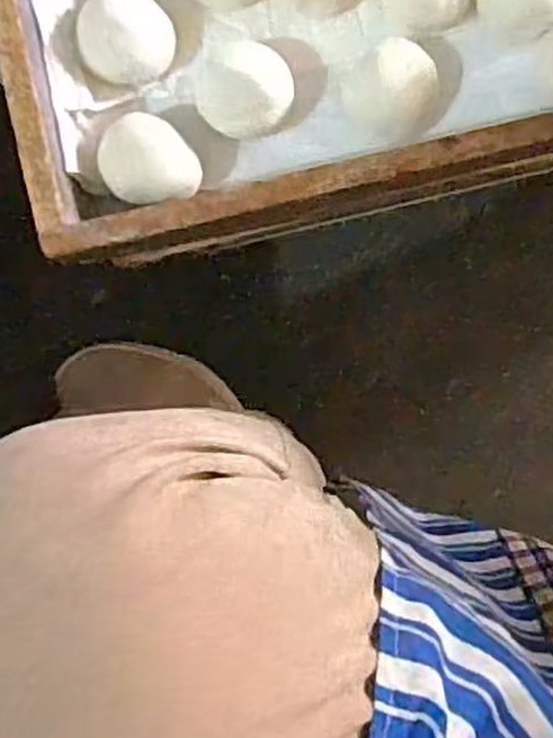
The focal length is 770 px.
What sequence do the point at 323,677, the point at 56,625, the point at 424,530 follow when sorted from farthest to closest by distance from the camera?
the point at 424,530 → the point at 323,677 → the point at 56,625

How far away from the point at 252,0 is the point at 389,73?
0.101 meters

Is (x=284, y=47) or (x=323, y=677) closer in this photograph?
(x=323, y=677)

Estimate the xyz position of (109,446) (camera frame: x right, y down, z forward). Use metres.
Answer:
(-0.047, 0.021, 0.237)

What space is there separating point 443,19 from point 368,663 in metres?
0.347

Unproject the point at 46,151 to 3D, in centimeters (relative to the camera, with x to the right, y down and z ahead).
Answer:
(-11.7, -11.3, 39.8)

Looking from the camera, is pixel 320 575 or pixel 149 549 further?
pixel 320 575

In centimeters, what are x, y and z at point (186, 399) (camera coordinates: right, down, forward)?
(-6.6, 2.0, 60.7)

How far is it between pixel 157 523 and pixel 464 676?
0.117 meters

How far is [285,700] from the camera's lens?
0.214 metres

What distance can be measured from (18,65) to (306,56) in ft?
0.529

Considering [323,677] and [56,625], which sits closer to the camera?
[56,625]

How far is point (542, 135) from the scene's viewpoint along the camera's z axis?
391mm

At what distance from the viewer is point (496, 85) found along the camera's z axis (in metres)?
0.438

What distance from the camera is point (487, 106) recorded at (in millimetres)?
447

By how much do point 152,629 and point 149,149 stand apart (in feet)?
0.969

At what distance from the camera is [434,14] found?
41.4 cm

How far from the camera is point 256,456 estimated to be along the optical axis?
0.268 metres

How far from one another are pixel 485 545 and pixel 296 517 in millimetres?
188

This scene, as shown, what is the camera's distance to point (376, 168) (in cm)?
39.0

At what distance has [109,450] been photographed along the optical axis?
0.770ft

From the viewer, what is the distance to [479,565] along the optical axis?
388mm

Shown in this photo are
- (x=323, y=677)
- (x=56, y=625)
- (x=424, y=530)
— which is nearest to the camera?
(x=56, y=625)
